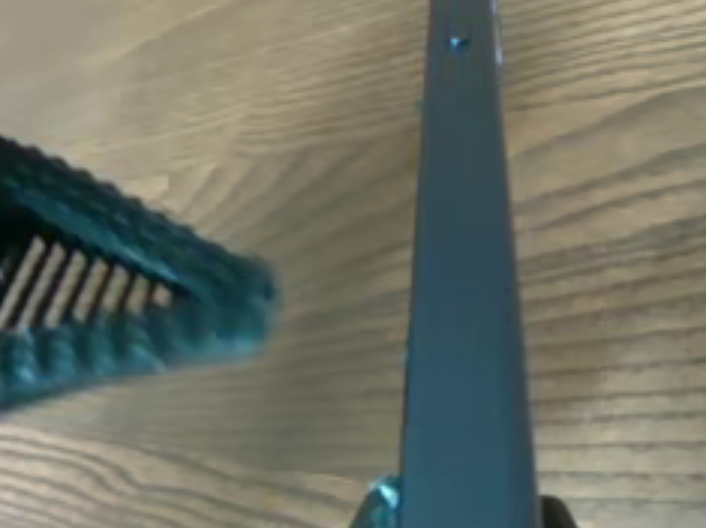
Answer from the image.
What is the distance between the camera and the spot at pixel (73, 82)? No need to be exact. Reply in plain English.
In this image, the depth of the spot at pixel (73, 82) is roughly 60 centimetres.
